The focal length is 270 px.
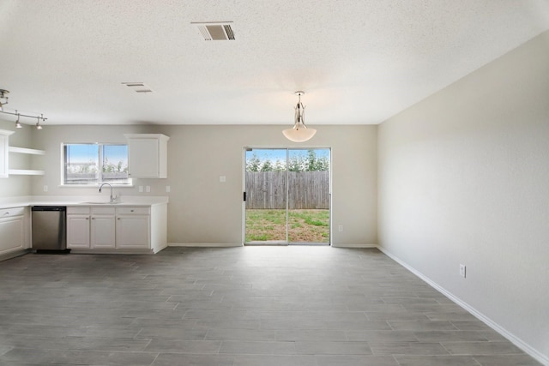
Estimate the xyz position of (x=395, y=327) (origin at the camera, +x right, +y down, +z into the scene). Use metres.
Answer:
(1.08, 1.29, 2.38)

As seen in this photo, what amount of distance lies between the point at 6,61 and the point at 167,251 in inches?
136

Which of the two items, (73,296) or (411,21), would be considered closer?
(411,21)

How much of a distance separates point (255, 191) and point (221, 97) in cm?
237

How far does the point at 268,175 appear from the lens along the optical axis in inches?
217

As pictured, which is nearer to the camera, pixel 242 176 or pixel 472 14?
pixel 472 14

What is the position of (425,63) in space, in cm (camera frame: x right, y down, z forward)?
(142, -112, 252)

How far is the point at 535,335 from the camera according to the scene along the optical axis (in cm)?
202

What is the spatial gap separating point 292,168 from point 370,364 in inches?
156

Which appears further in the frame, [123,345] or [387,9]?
[123,345]

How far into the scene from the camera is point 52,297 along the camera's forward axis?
9.81 feet

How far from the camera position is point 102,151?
542cm

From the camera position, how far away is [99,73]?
279 cm

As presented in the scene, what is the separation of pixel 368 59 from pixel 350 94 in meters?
0.99

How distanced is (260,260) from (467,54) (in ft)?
12.2

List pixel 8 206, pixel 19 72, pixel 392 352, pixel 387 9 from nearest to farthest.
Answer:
1. pixel 387 9
2. pixel 392 352
3. pixel 19 72
4. pixel 8 206

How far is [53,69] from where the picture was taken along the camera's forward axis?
2.70 metres

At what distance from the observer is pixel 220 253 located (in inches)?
190

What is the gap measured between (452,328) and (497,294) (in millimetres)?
502

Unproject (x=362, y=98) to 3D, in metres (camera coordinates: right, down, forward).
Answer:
(1.17, -1.13, 3.57)

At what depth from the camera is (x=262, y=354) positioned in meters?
2.03

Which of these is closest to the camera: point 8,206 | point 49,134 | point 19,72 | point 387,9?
point 387,9

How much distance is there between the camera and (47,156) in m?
5.36
